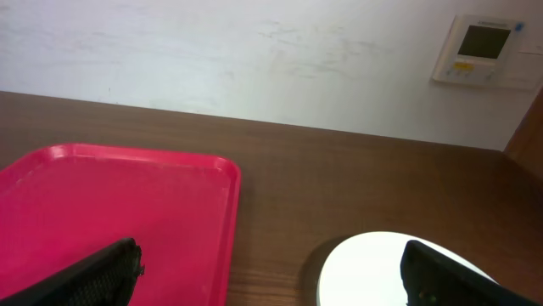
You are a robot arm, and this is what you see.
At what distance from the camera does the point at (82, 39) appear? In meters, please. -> 0.557 meters
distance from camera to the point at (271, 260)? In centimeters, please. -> 29.7 centimeters
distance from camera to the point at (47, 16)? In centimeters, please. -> 53.9 centimeters
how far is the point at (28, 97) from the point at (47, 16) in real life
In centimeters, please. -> 18.1 centimeters
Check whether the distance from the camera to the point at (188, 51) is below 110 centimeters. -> Yes
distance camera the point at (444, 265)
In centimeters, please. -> 7.3 centimeters
